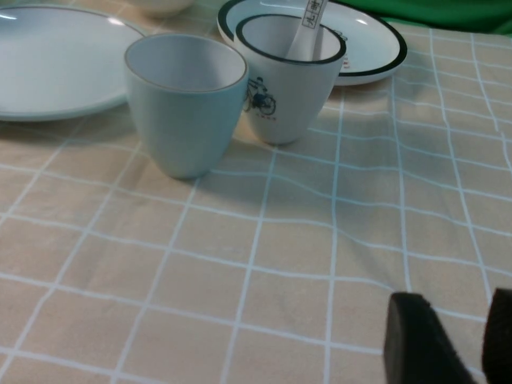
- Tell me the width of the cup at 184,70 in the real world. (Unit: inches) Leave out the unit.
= 2.6
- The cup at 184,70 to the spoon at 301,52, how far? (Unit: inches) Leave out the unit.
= 3.6
